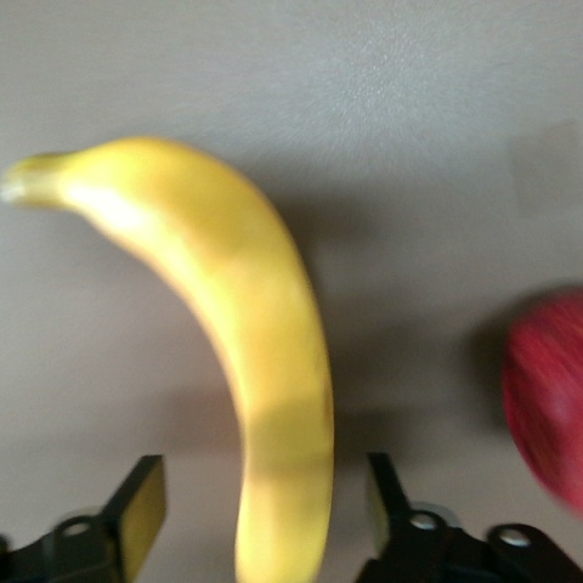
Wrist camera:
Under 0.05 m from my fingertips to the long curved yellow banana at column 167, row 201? No.
